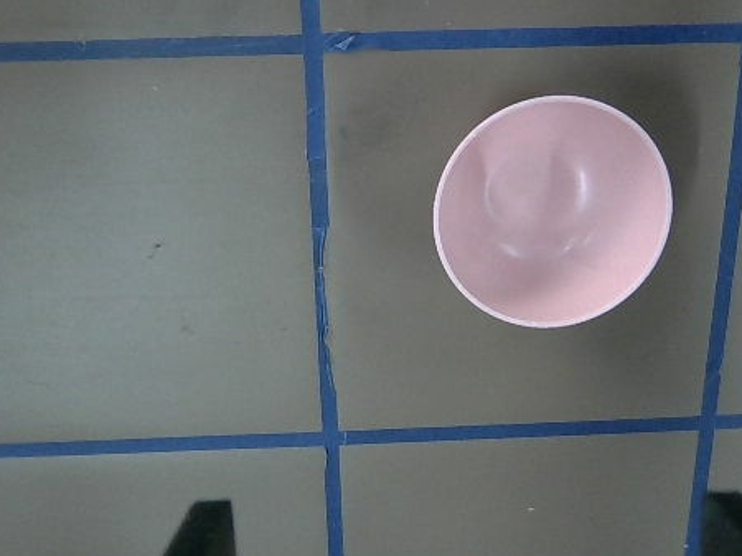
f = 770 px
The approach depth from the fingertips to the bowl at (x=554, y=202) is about 0.28 metres.
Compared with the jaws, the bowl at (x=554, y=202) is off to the right.
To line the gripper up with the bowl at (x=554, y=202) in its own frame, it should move 0.07 metres to the right and 0.05 metres up.
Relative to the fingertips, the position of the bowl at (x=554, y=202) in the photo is higher.
